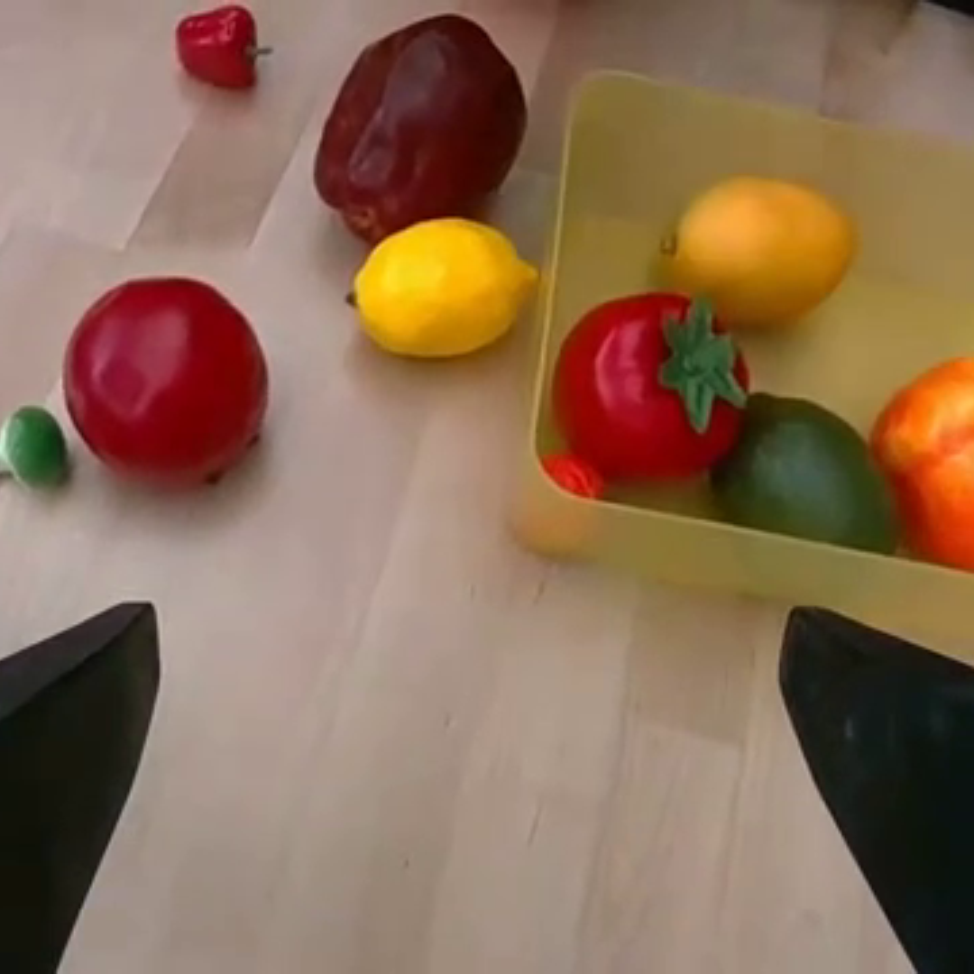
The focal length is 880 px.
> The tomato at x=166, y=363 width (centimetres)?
Somewhere near 6.6 cm.
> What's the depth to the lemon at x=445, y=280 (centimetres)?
The camera is 31.9 cm from the lemon at x=445, y=280.
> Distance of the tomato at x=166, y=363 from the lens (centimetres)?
Around 28.2 cm.
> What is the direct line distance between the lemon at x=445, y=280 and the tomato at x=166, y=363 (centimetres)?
Somewhere around 10.6 cm.
